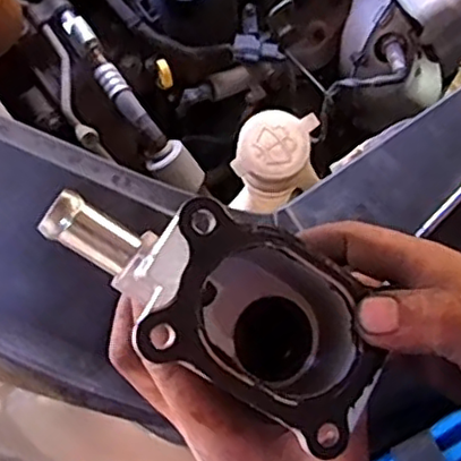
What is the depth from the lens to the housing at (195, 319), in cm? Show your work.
Edges: (53, 202), (376, 385)
Real size across the view ≈ 14.2 cm
Size in pixels = √((376 − 53)² + (385 − 202)²) = 371 px
Focal length ≈ 700 px
Depth = focal length × real size ÷ size in pixels = 700 × 14.2 ÷ 371 = 26.8 cm
